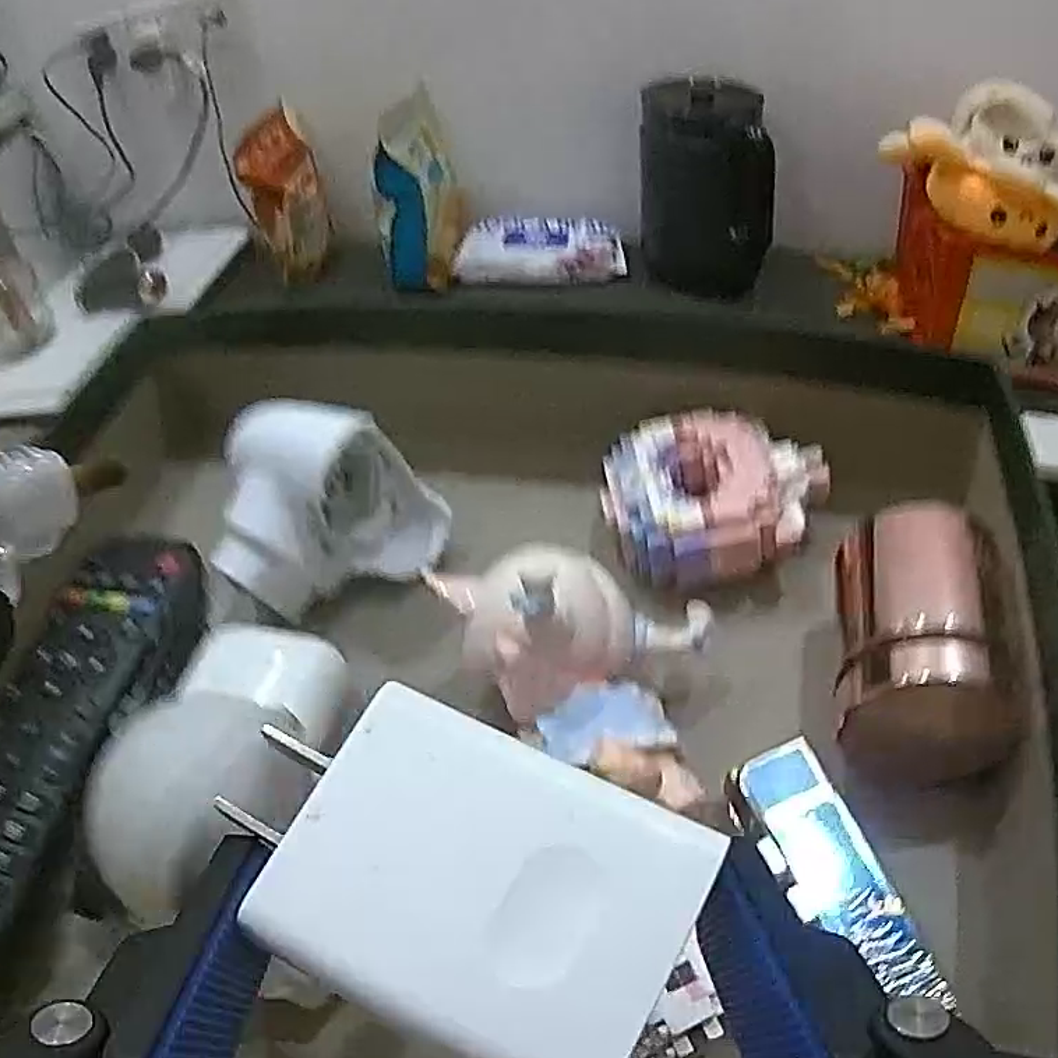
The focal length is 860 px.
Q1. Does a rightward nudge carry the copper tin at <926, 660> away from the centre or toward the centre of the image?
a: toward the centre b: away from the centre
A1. b

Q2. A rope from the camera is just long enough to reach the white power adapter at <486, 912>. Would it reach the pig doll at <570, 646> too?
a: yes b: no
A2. b

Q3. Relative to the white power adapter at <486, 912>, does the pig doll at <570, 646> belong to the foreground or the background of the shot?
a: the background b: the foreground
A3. a

